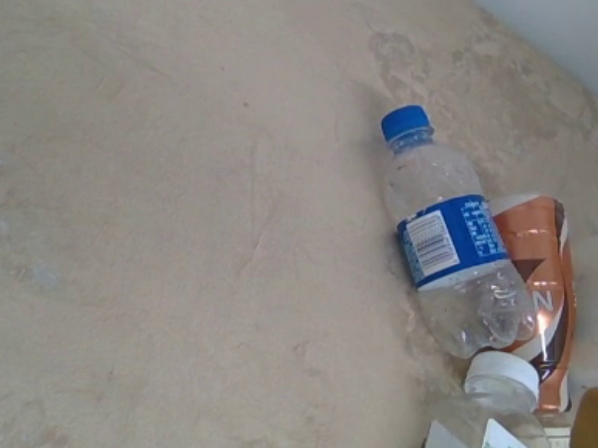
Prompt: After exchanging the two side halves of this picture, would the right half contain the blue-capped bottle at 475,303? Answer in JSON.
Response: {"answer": "no"}

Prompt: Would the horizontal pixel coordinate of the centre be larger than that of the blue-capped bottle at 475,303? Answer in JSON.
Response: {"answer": "no"}

